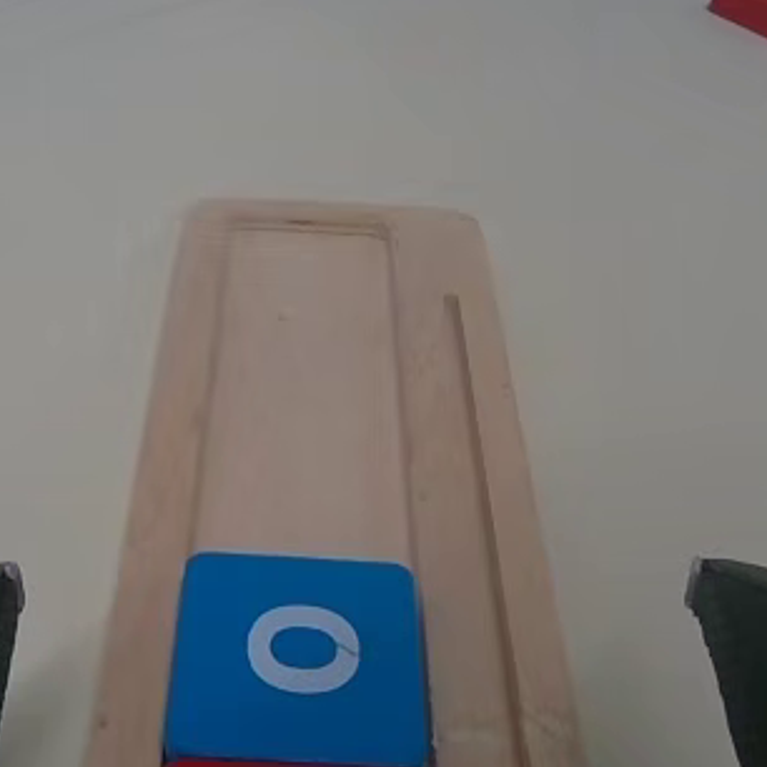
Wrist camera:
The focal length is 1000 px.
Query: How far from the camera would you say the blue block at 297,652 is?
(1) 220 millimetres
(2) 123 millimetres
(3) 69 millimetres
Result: (2) 123 millimetres
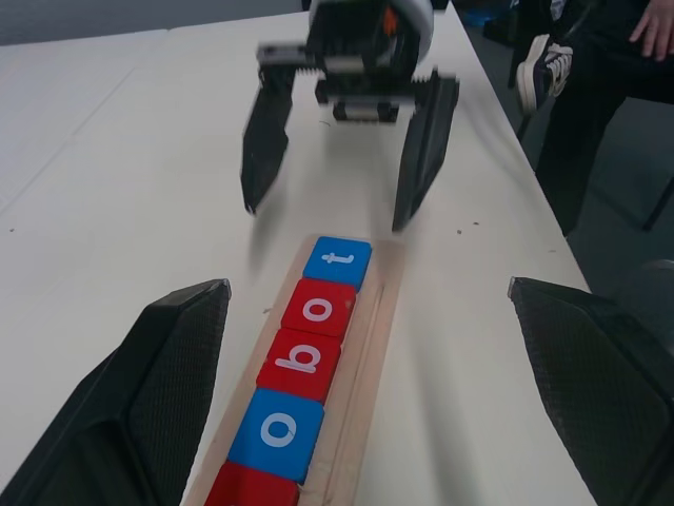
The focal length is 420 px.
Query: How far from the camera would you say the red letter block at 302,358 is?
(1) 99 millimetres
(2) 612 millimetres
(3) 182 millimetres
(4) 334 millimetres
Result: (3) 182 millimetres
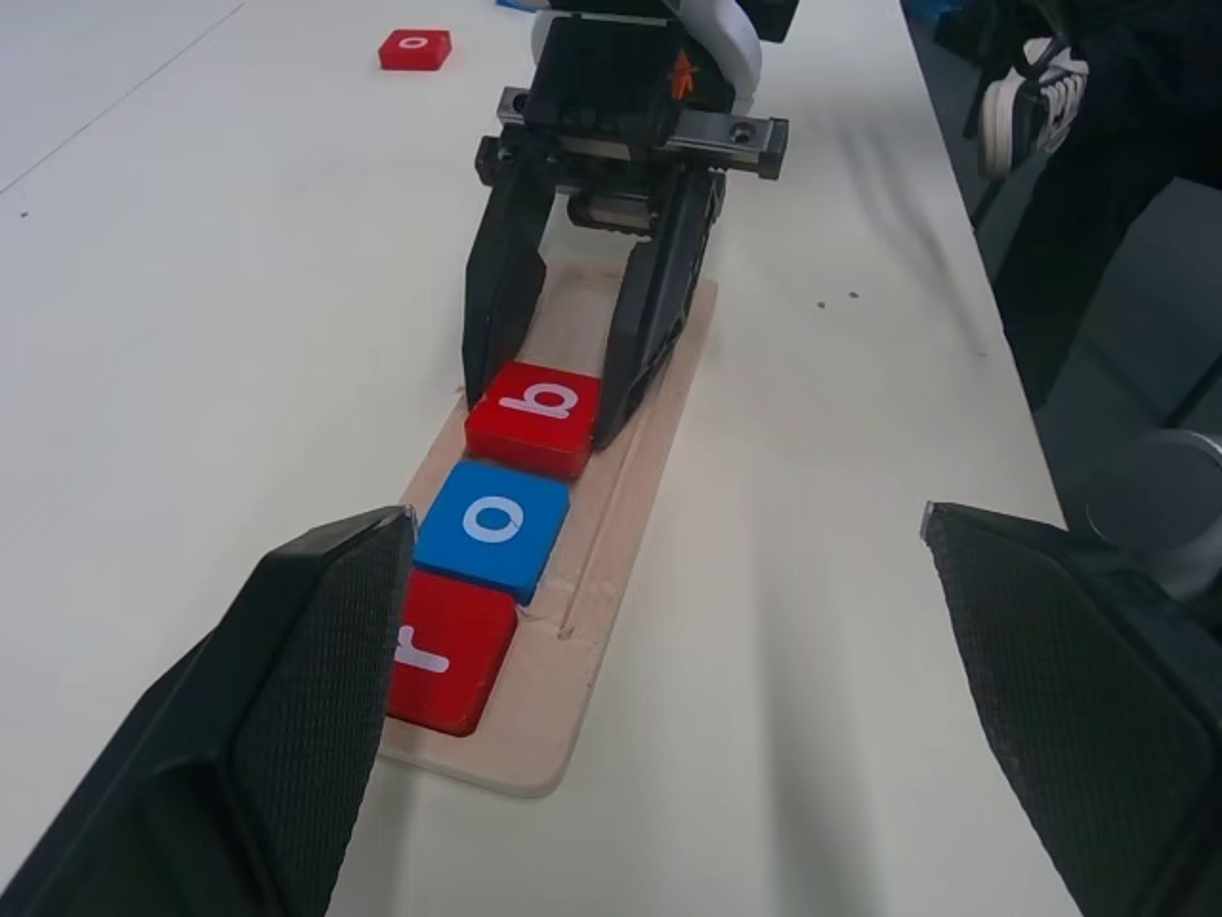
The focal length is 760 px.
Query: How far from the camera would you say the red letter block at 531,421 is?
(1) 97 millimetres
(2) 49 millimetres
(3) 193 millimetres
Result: (3) 193 millimetres
